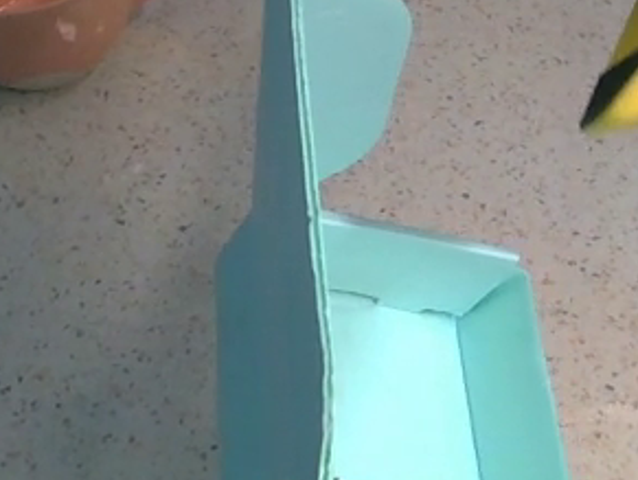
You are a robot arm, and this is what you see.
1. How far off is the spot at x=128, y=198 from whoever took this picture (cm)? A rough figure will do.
approx. 43 cm
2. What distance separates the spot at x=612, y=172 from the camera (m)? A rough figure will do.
approx. 0.45 m
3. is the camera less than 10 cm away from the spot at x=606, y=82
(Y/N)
N
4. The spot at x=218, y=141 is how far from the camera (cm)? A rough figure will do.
approx. 45 cm
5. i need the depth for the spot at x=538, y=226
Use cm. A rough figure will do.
approx. 43 cm
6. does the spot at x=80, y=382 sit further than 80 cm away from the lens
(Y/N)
N
